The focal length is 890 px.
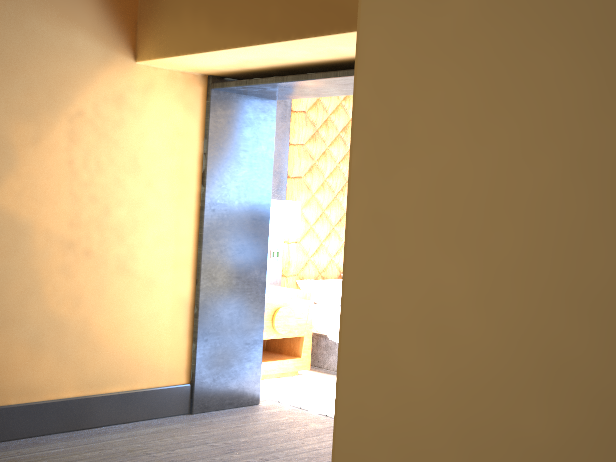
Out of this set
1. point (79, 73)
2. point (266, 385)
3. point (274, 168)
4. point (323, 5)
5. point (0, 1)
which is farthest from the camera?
point (274, 168)

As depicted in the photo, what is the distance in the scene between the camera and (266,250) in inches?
241

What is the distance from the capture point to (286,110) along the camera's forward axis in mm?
7797

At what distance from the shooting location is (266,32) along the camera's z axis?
4.50 meters

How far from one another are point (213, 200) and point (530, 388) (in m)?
5.15

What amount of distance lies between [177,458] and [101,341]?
0.93 metres

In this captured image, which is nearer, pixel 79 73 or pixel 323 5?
pixel 323 5

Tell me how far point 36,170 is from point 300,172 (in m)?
3.33

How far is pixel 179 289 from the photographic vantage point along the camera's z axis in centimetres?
566

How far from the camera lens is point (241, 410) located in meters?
5.95

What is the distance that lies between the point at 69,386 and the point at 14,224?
3.32 ft

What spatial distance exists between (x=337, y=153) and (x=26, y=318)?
3974 millimetres

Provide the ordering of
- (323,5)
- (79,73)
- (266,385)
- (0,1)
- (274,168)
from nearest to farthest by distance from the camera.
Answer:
(323,5), (0,1), (79,73), (266,385), (274,168)

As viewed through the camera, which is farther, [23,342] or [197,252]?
[197,252]

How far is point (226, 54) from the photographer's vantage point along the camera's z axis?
4.87 m

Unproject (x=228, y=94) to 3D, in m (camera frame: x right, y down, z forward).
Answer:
(-0.52, -0.90, 5.80)

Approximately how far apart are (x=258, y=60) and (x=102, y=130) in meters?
1.02

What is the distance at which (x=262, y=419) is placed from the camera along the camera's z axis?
18.8 ft

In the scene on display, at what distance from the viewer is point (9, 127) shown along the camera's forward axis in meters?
4.79

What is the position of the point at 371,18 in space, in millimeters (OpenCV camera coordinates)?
(58, -193, 806)

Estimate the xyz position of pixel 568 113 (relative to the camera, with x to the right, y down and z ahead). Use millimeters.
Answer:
(195, -88, 666)

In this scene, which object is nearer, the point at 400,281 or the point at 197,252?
the point at 400,281

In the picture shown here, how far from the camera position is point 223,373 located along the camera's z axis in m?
5.91
